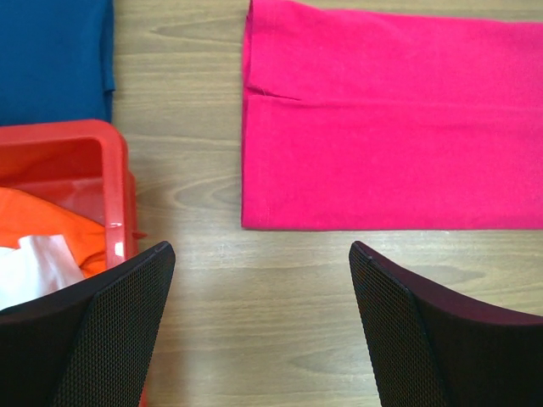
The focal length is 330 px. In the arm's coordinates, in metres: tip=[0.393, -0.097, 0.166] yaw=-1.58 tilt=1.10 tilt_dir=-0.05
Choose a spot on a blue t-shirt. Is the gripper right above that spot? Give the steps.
Blue t-shirt: pixel (55, 41)
Going straight down, the gripper lands at: (254, 265)
Offset right in the image ≈ -0.172 m
Offset up in the image ≈ 0.187 m
Image right, in the arm's axes = (cos(yaw), sin(yaw)) = (cos(-1.58), sin(-1.58)) = (-0.009, -1.000)
Image up, in the arm's axes = (-sin(yaw), cos(yaw)) = (1.000, -0.009)
Move = offset right × image right + offset up × image up = -0.172 × (-0.009, -1.000) + 0.187 × (1.000, -0.009) = (0.189, 0.170) m
Goal = tip + move = (0.393, -0.097) + (0.189, 0.170) = (0.582, 0.073) m
Distance to move = √(0.189² + 0.170²) = 0.254 m
Lined up (within 0.02 m)? 0.254 ≥ 0.02, so no
